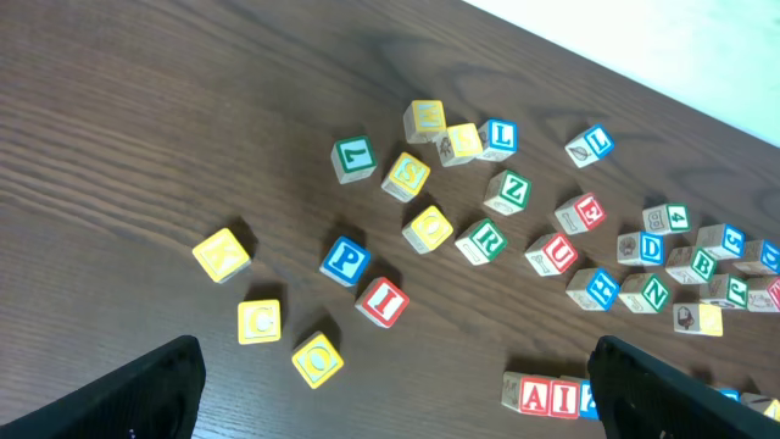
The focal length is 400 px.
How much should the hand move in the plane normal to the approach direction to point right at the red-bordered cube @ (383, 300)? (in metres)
Left 0.008 metres, then down 0.127 metres.
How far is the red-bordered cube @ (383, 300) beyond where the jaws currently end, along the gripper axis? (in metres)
Roughly 0.188 metres.
